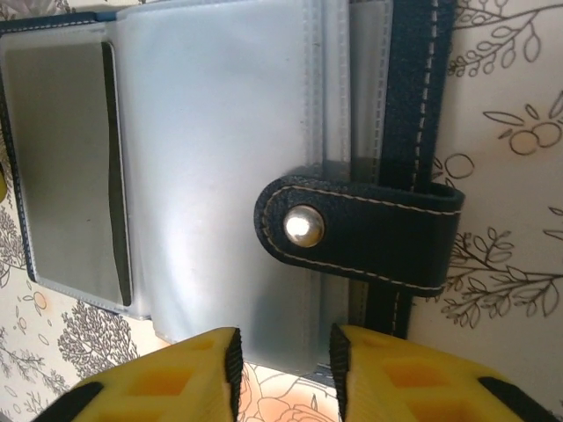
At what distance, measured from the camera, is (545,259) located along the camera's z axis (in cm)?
7.3

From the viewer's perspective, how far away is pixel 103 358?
0.152m

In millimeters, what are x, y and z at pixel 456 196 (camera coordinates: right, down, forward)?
(34, -3, 68)

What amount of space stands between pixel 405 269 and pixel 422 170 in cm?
2.2

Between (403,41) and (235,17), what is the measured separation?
0.037 metres

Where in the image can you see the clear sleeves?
[220,158]

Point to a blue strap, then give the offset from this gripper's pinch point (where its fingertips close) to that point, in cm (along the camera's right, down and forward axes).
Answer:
[387, 238], offset (2.0, -3.0, -2.3)

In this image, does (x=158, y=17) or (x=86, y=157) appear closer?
(x=158, y=17)

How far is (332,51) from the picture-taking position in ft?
0.242

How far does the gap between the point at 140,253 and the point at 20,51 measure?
3.18 inches

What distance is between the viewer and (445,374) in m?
0.064

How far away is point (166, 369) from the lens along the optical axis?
0.229ft

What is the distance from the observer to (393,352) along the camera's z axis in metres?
0.073

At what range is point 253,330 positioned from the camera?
0.098m

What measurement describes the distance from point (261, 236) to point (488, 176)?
0.173 feet

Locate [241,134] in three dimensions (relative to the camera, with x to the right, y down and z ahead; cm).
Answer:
(-1.1, -1.9, 8.5)

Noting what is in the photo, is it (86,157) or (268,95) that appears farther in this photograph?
(86,157)

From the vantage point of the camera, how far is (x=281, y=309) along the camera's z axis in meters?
0.093

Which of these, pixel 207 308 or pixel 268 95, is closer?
pixel 268 95
